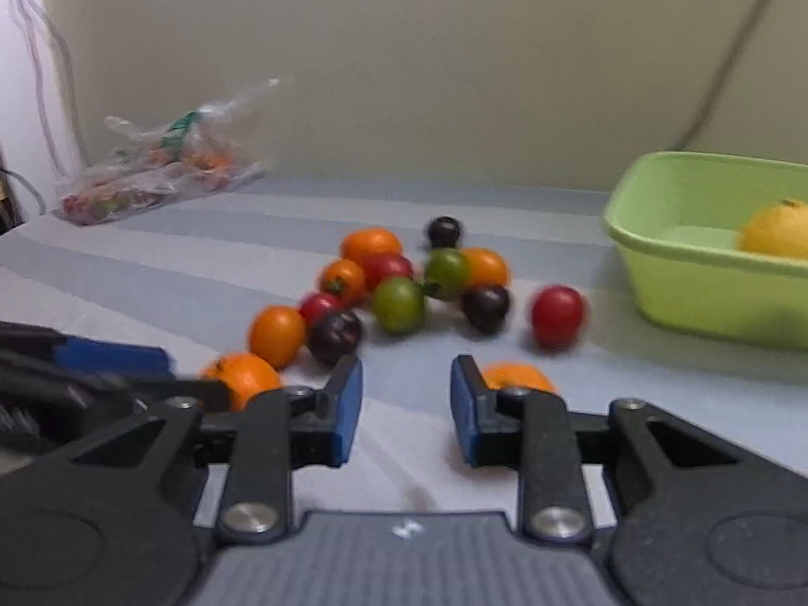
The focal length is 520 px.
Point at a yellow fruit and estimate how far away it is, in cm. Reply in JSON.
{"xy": [783, 229], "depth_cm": 18.8}
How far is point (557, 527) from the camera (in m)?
0.054
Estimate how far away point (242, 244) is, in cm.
41.2
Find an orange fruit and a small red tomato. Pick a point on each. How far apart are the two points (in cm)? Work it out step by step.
Orange fruit: pixel (277, 334), depth ≈ 24.5 cm
Small red tomato: pixel (557, 315), depth ≈ 22.8 cm
Difference across the image ≈ 13.2 cm
Depth difference = 24.5 - 22.8 = 1.7 cm
Straight-line distance = √(difference across the image² + depth difference²) = √(13.2² + 1.7²) = 13.3 cm
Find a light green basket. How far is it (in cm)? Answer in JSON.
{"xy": [678, 210], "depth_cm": 33.0}
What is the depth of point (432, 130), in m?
0.493
